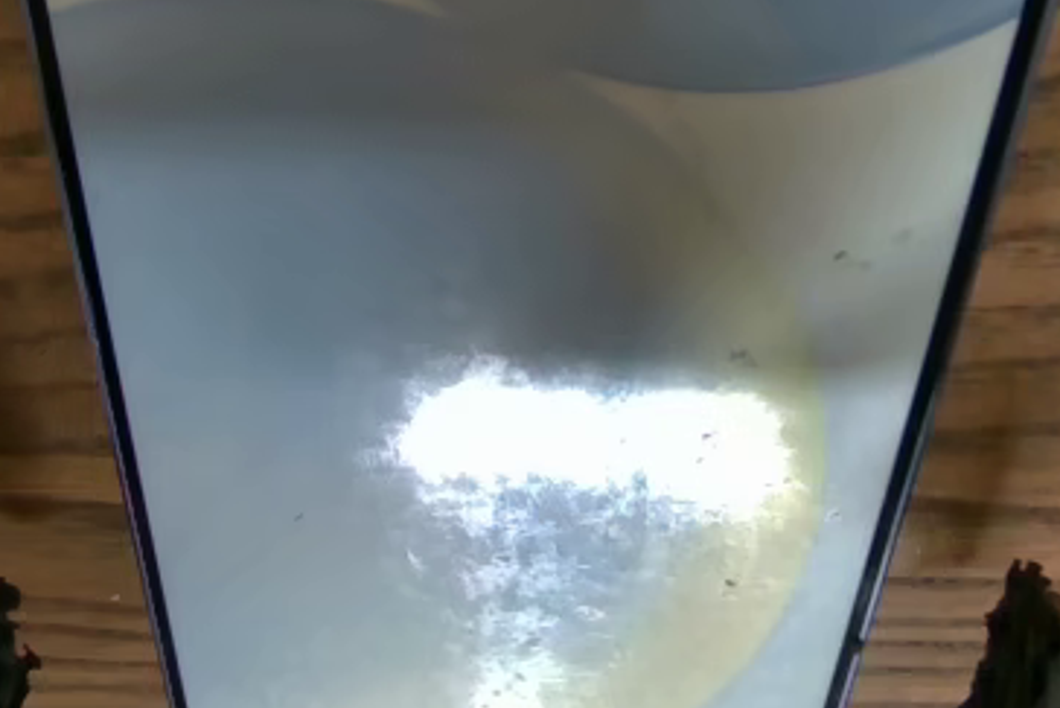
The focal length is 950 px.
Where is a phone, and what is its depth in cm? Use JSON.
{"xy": [537, 65], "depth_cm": 7.1}
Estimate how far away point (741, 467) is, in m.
0.089
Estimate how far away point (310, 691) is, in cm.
10.7
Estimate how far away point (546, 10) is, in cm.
6.9
